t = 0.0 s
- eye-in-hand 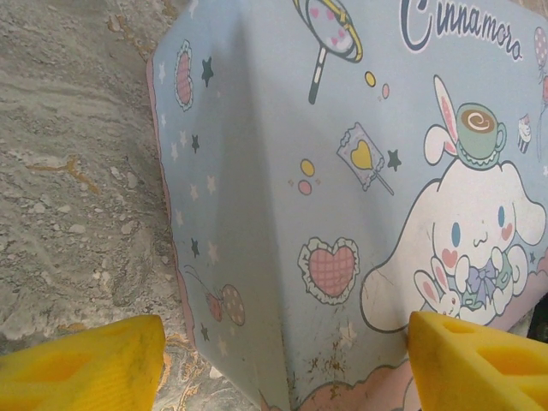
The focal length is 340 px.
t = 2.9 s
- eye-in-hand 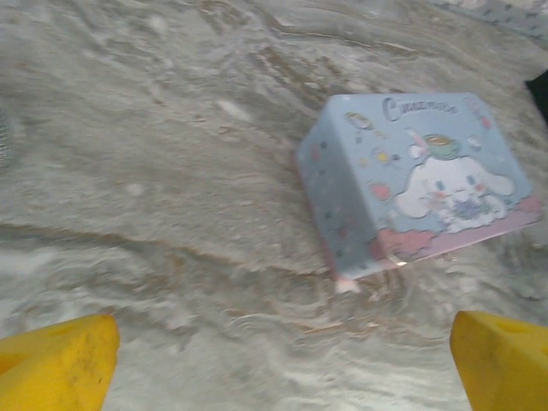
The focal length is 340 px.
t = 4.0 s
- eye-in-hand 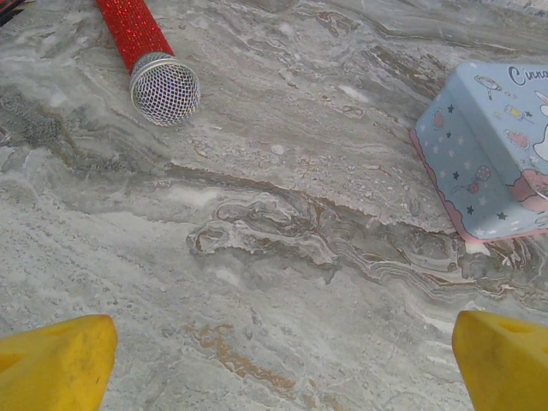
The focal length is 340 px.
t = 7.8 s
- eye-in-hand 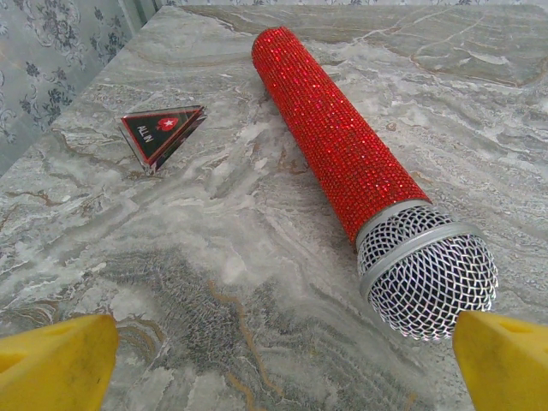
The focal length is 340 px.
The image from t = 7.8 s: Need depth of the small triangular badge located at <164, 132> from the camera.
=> Depth: 231 mm.
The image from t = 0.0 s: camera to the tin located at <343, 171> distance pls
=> Close to 77 mm.
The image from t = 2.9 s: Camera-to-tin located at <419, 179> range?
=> Its depth is about 240 mm.
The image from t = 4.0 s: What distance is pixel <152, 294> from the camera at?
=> I'd say 204 mm.
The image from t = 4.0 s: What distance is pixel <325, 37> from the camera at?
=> Pixel <325, 37> sits about 374 mm away.
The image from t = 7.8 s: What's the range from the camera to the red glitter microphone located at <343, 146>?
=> 163 mm from the camera.
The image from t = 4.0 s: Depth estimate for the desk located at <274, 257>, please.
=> Roughly 232 mm from the viewpoint.
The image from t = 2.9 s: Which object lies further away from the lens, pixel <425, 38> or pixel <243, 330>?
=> The farther one is pixel <425, 38>.
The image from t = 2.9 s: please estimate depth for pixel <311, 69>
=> Roughly 358 mm.
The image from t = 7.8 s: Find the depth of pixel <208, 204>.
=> 198 mm.
